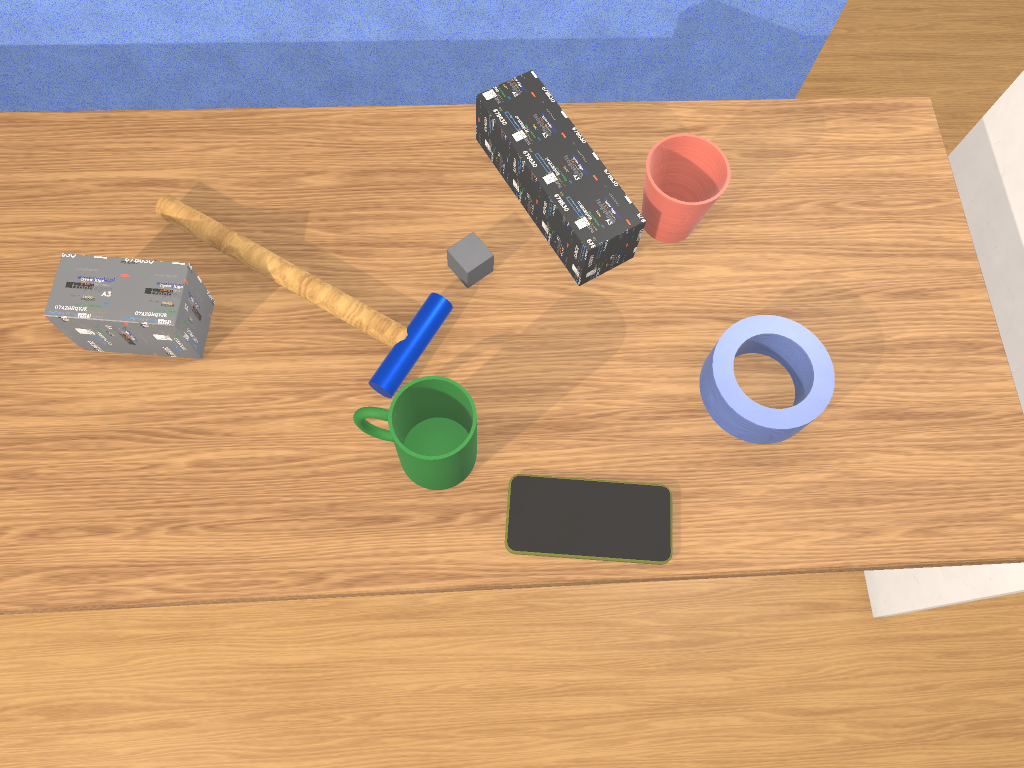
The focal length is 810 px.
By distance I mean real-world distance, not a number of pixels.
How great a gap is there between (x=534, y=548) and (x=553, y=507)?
0.136ft

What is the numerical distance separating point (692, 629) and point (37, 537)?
3.122 feet

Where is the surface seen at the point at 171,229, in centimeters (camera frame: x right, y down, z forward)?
(-35.2, -16.0, 83.4)

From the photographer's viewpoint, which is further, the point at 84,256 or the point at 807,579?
the point at 807,579

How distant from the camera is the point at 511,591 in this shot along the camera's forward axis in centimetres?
130.4

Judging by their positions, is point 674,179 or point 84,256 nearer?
point 84,256

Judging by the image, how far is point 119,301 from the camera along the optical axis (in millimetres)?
718

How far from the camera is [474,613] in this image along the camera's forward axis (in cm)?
129.0

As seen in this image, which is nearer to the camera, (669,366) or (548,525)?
(548,525)

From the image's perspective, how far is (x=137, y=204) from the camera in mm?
843

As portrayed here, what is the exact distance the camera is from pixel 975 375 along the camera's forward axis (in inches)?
31.97

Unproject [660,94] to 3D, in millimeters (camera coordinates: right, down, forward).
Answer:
(241, -470, 1309)

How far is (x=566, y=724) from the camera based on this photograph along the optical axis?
1.237 metres

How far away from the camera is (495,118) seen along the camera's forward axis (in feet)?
2.667

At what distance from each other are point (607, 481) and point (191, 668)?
839mm

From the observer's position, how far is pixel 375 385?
76.1cm

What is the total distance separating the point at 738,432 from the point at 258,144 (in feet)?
1.929
